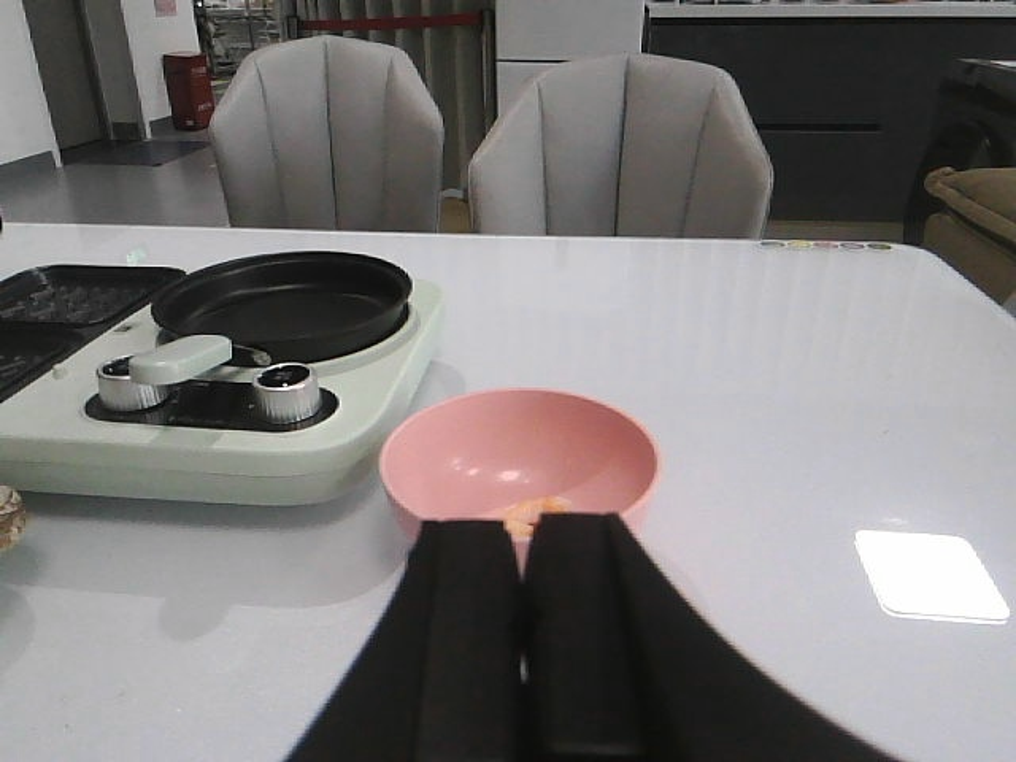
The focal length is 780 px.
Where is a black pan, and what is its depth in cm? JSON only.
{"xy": [294, 305], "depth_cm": 55.7}
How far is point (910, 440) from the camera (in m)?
0.493
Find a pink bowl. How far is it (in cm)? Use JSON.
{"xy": [478, 453], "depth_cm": 42.0}
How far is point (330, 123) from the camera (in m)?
1.753
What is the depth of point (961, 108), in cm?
190.2
